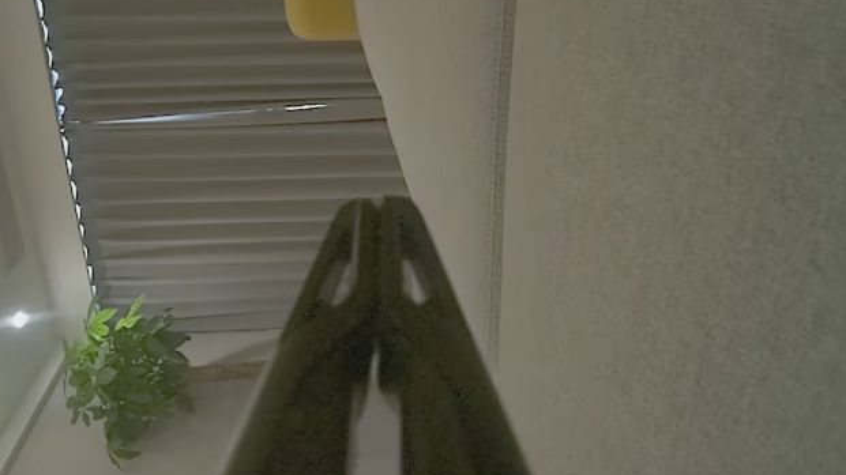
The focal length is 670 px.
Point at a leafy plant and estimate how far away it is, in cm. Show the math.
Pixel: (126, 361)
Edge pixels: (87, 324), (165, 418)
Apparent size = √((165 - 87)² + (418 - 324)²) = 122 px
True size ≈ 65.8 cm
Depth = focal length · true size / apparent size = 670 · 65.8 / 122 = 361.4 cm
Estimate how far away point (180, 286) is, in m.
4.366
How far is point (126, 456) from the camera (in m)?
3.431
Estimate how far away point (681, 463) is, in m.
0.215
